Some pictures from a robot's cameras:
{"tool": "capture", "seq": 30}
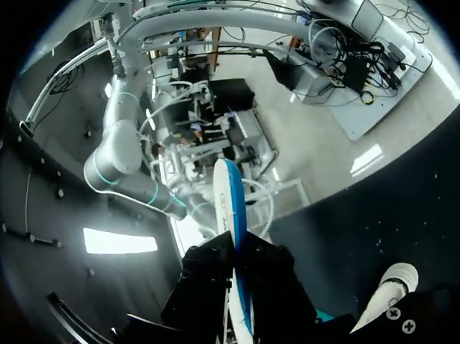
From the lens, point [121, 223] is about 9.3 feet away.
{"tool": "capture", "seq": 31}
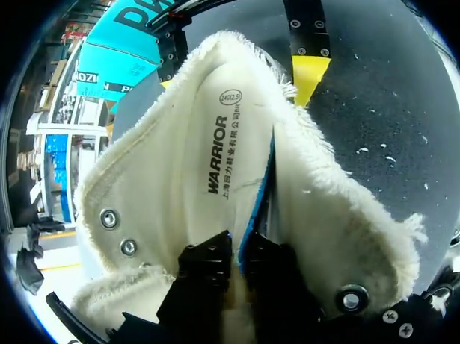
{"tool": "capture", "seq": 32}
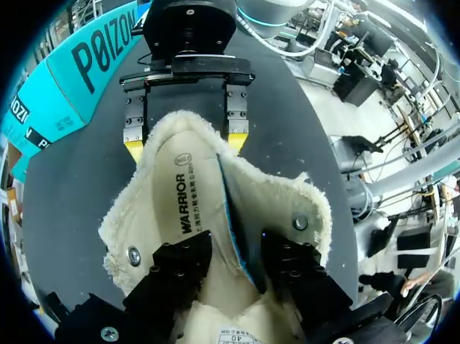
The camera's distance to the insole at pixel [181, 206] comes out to 0.4 feet.
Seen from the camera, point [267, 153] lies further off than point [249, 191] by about 0.3 feet.
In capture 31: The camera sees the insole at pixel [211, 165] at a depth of 0.3 feet.
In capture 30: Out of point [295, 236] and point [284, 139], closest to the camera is point [295, 236].
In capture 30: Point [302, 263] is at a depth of 1.4 feet.
